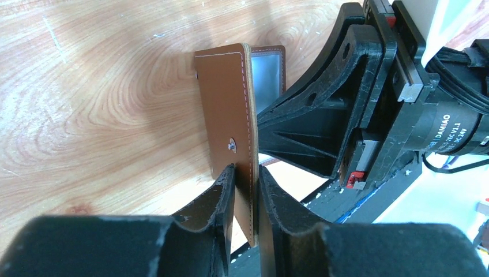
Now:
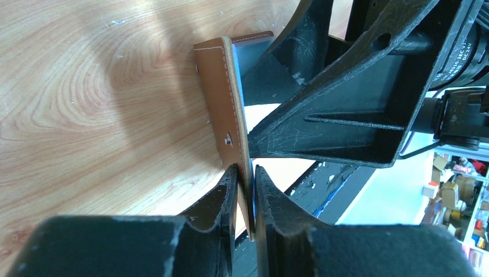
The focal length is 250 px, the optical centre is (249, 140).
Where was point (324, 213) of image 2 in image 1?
[351, 219]
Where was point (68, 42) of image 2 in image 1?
[118, 54]
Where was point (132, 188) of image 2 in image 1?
[164, 180]
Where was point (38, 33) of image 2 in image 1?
[96, 48]
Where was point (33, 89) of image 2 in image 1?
[90, 93]
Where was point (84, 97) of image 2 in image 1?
[129, 100]
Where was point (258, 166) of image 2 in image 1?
moved
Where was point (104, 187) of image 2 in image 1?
[141, 177]
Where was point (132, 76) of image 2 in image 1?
[169, 82]
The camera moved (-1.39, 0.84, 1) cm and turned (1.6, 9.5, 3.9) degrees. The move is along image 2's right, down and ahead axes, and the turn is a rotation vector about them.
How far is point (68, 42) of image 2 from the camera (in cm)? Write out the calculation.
In image 1: (118, 54)
Lens distortion: small
Corrected for the turn = (118, 54) rotated by (-1.6, -9.5, -3.9) degrees = (55, 64)
Disparity in y = 64 - 42 = 22 px
Pixels from centre = 64 - 140 = -76 px
Depth = (focal length × move down - pixels from centre × move ahead) / disparity = (250 × 0.84 - (-76) × 1) / 22 = (210 - (-76)) / 22 = 286 / 22 = 13.0 cm
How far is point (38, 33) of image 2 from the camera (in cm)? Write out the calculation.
In image 1: (96, 48)
Lens distortion: small
Corrected for the turn = (96, 48) rotated by (-1.6, -9.5, -3.9) degrees = (27, 58)
Disparity in y = 58 - 33 = 25 px
Pixels from centre = 58 - 140 = -82 px
Depth = (focal length × move down - pixels from centre × move ahead) / disparity = (250 × 0.84 - (-82) × 1) / 25 = (210 - (-82)) / 25 = 292 / 25 = 11.7 cm
